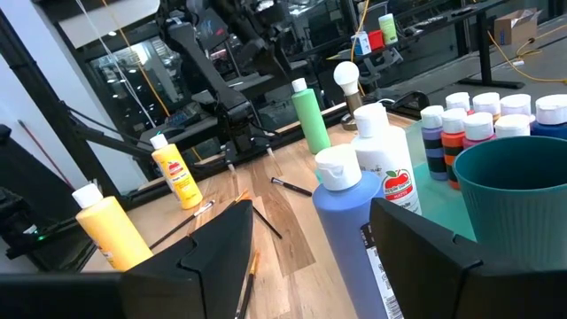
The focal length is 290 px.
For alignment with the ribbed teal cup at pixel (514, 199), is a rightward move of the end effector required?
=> Yep.
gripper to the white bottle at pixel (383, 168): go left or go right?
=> Right.
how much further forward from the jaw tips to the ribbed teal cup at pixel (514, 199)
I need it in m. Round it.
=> 0.07 m.
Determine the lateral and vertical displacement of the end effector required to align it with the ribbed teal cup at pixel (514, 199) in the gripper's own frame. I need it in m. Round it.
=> Right 0.14 m, down 0.04 m.
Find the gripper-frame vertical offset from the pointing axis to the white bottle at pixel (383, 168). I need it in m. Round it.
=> Down 0.04 m.
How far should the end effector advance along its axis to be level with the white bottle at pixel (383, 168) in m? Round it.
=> 0.13 m.
